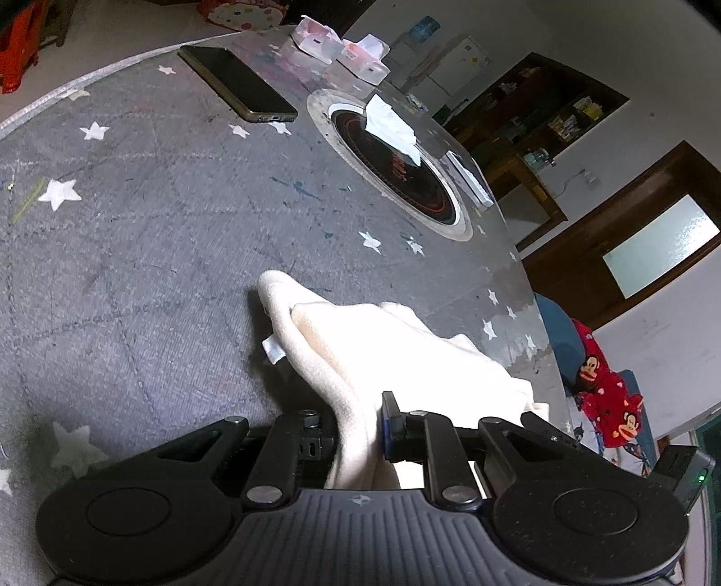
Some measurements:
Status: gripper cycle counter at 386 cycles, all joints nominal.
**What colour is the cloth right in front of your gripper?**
Cream white

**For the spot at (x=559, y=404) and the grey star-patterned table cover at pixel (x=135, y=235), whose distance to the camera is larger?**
My answer is the spot at (x=559, y=404).

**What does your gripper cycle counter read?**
386 cycles

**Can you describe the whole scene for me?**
I'm looking over a table with a star-patterned cover, with a crumpled piece of pale fabric lying by my gripper. Further back there is a phone, a round black cooktop set into the table and some tissues. Beyond the table are a wooden door, dark wooden shelving and a chair with red cartoon-print fabric on it.

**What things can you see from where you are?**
I can see a cream cloth, a phone, a round cooktop set into a table, tissues, a chair with red cartoon-print fabric, a wooden door and a wall shelf.

